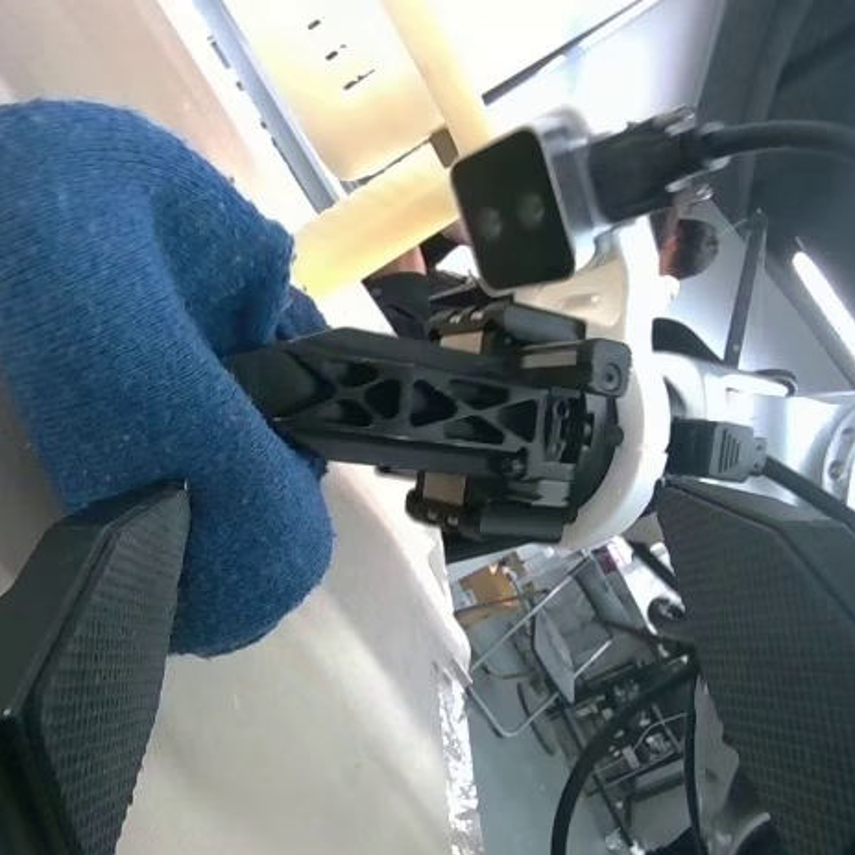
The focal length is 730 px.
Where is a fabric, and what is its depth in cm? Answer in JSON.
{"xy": [106, 263], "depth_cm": 10.0}
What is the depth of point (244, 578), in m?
0.12
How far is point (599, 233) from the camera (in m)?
0.17
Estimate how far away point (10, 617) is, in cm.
6.7
